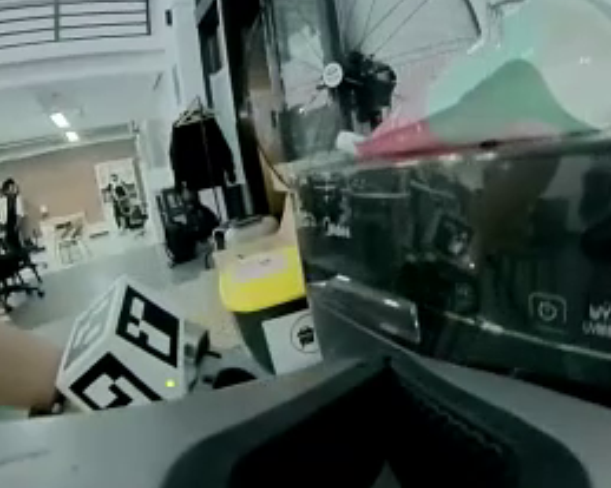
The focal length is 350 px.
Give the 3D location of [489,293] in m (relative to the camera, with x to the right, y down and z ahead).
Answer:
(0.094, 0.029, 0.170)

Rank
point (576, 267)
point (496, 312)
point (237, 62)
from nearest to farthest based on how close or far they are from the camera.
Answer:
1. point (576, 267)
2. point (496, 312)
3. point (237, 62)

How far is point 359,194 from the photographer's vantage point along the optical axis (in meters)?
0.261

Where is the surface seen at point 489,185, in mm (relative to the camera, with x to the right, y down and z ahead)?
(88, -27, 155)

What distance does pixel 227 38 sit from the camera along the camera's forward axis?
3.096 metres

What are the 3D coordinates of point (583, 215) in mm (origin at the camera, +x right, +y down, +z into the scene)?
(111, -8, 115)

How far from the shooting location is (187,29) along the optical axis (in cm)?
375.8

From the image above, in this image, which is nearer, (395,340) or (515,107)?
(515,107)

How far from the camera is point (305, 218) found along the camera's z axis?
36.3 centimetres

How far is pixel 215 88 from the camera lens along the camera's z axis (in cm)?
387.3

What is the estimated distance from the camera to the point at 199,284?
3008 millimetres

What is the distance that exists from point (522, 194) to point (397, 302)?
13.1 centimetres

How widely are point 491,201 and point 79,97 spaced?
22.280 feet

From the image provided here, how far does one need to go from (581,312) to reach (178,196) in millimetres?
4486

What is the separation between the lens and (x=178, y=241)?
4040mm

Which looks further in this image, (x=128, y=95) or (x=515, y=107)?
(x=128, y=95)

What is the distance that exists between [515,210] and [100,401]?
28.5 cm

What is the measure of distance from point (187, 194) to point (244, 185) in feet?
2.947

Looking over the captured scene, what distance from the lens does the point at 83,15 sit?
4.064 m

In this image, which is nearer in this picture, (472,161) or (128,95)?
(472,161)

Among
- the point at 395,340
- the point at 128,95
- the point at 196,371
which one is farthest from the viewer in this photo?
the point at 128,95

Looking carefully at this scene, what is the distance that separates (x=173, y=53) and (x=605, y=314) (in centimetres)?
477.1

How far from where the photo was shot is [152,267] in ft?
13.435
